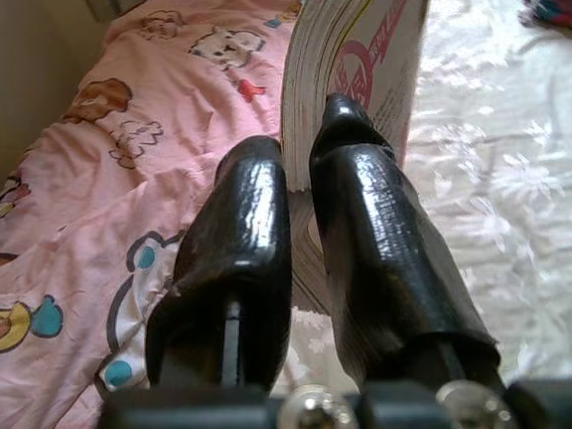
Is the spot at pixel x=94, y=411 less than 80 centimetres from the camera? Yep.
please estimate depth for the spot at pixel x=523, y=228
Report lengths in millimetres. 498 millimetres.
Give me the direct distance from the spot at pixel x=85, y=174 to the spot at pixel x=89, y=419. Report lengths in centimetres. 40.7 centimetres.
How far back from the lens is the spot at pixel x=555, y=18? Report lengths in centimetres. 76.5 centimetres.
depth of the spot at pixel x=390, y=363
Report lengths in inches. 2.9 inches.
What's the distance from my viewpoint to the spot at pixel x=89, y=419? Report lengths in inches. 15.7 inches.
